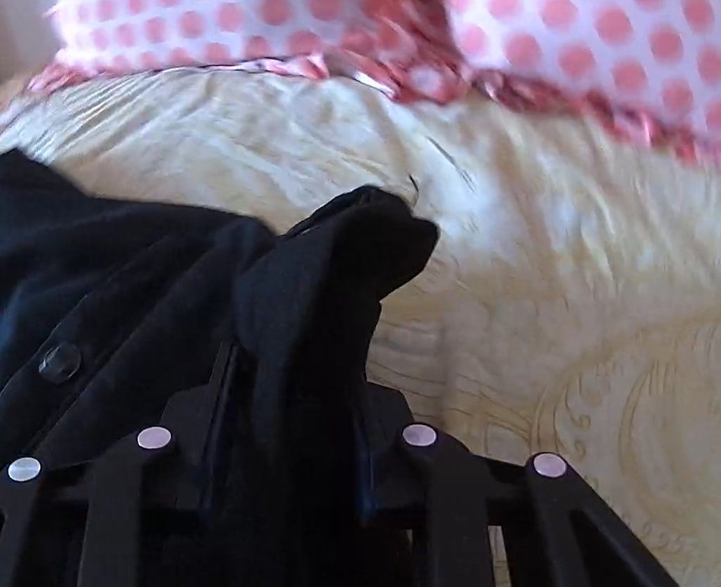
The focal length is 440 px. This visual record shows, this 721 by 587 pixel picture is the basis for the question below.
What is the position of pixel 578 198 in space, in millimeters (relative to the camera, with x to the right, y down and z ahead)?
(125, -49, 221)

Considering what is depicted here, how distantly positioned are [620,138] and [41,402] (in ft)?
1.217

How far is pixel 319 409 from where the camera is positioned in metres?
0.108

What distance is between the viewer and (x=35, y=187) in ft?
0.643

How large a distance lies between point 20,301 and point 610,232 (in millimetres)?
277

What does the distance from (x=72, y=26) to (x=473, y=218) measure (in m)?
0.486

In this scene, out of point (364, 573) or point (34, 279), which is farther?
point (34, 279)

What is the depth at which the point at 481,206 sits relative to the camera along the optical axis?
0.216 metres

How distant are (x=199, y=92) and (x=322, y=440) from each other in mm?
327

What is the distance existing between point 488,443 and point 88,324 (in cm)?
14.1

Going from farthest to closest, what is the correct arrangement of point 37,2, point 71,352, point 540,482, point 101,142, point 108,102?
point 37,2 > point 108,102 > point 101,142 > point 71,352 > point 540,482

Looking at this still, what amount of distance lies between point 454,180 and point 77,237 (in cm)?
19.1

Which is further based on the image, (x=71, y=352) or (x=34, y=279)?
(x=34, y=279)

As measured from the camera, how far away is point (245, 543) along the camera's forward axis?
0.088 m

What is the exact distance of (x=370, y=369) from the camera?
6.19 inches

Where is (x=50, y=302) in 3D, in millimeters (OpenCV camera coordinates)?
(-114, 6, 133)

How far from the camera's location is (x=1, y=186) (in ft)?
0.613

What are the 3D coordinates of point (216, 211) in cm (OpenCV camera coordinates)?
(-6.2, -3.5, 18.0)

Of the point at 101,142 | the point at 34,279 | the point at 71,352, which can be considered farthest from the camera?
the point at 101,142

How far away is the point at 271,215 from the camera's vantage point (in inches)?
8.50

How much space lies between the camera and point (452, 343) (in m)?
0.164

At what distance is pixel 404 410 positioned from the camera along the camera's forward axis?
3.70 inches

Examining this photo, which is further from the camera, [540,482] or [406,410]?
[406,410]
